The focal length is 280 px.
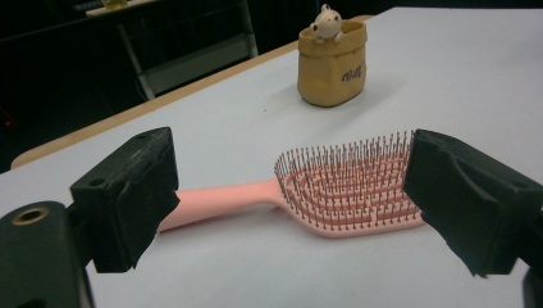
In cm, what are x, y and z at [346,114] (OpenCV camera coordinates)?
(8.4, -4.4, 31.1)

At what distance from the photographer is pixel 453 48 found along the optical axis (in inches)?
16.24

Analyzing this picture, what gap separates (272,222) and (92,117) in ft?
5.457

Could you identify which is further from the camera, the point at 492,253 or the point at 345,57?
the point at 345,57

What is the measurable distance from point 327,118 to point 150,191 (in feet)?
0.839

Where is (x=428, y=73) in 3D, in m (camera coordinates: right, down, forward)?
(0.203, -0.104, 0.359)

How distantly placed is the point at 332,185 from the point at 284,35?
188.9 cm

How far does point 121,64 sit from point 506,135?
65.64 inches

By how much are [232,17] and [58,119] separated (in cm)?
117.4

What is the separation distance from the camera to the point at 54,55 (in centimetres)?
133.7

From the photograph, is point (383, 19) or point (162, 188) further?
point (383, 19)

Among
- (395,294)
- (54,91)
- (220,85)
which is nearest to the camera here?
(395,294)

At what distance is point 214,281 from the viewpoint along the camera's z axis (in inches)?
6.87

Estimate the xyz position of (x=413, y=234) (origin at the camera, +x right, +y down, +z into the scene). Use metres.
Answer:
(0.092, 0.052, 0.179)

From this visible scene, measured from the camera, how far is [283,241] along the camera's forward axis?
0.627ft

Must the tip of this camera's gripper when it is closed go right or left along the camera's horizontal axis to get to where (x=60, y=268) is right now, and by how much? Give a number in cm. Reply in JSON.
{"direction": "left", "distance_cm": 4.7}

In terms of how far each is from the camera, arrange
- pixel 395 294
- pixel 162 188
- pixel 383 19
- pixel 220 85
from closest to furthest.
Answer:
pixel 162 188
pixel 395 294
pixel 220 85
pixel 383 19

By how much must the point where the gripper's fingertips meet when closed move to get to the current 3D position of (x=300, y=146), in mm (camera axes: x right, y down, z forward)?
(19, -9, 165)

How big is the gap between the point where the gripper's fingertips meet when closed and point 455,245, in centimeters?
5.9

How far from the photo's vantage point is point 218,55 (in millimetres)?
1789

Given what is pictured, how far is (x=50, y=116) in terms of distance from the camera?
4.808 ft

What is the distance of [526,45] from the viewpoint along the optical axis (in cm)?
37.8

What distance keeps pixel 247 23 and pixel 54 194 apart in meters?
1.732

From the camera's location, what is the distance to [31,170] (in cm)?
32.2

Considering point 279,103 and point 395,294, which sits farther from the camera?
point 279,103

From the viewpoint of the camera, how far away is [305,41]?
0.993ft

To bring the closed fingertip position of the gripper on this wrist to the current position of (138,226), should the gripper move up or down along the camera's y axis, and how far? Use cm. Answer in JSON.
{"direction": "down", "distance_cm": 1.8}
